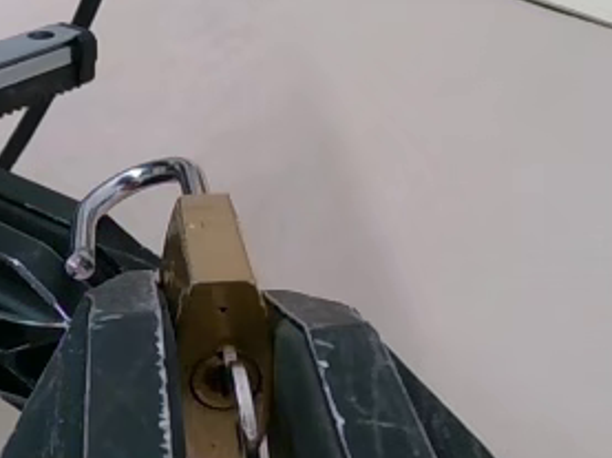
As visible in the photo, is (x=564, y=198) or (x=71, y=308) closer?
(x=71, y=308)

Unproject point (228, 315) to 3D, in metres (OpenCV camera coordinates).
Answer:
(-0.009, 0.010, 0.099)

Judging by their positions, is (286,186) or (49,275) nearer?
(49,275)

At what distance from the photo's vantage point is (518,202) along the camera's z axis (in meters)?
0.266

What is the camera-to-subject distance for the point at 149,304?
0.095 metres

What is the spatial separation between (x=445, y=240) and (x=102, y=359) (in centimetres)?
19.4

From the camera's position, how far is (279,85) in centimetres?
32.1

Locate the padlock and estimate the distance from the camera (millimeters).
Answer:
(213, 319), 99 millimeters

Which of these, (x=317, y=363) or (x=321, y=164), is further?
(x=321, y=164)

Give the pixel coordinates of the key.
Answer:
(244, 410)

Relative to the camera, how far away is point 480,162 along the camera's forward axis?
0.915ft

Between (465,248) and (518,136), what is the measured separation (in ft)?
0.145

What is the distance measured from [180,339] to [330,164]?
194 mm

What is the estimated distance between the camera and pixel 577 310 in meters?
0.241

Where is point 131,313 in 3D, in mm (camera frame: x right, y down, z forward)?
(-18, 9, 92)

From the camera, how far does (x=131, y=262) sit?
5.24 inches

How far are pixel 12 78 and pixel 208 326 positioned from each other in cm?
8.6

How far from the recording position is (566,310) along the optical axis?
9.50 inches

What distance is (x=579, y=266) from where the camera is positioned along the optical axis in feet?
0.816
